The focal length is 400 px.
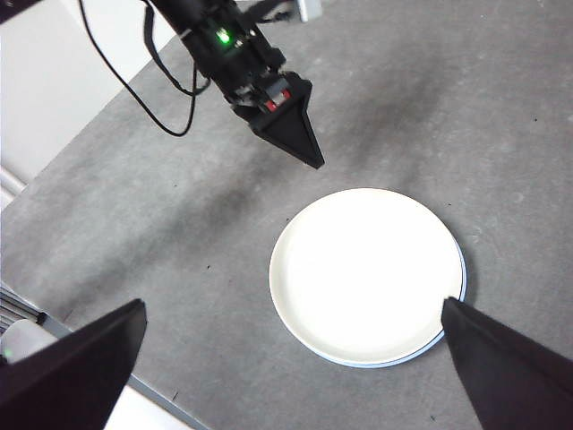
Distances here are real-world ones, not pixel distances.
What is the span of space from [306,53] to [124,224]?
44.2 cm

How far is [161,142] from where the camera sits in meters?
0.72

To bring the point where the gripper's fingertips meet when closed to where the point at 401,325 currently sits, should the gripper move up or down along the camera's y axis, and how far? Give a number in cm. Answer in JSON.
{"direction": "down", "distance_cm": 8.4}

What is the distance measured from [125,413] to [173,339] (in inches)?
3.51

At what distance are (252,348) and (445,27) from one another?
1.939 feet

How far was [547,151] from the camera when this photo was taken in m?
0.48

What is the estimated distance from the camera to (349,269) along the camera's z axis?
0.46 meters

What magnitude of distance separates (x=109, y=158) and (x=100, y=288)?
0.920 feet

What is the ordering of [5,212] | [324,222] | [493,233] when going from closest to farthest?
1. [493,233]
2. [324,222]
3. [5,212]

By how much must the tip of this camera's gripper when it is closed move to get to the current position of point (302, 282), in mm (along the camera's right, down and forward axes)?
(9, 50, 343)

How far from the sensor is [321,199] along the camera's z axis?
1.669 feet

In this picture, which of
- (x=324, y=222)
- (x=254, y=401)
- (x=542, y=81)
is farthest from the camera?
(x=542, y=81)

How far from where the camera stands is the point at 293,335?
44.3cm

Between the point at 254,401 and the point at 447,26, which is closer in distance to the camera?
the point at 254,401

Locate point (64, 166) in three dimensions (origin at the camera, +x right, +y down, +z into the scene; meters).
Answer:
(-0.435, -0.090, 0.770)

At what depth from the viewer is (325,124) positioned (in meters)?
0.62

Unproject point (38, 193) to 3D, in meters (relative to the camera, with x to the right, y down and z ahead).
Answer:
(-0.464, -0.036, 0.740)

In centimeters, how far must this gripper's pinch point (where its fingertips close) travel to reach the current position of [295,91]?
26.8

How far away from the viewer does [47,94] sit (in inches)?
52.22

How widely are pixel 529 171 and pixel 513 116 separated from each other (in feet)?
0.31

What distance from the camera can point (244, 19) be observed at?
12.91 inches

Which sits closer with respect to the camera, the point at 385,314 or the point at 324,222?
the point at 385,314

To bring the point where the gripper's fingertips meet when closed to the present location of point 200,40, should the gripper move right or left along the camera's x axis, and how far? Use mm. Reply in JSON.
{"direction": "left", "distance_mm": 76}

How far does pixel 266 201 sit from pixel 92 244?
28.3 cm

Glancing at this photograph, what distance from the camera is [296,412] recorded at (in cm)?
39.7

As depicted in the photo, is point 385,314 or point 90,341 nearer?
point 90,341

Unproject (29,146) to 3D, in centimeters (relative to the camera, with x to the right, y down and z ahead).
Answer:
(-86.4, -22.0, 132.5)
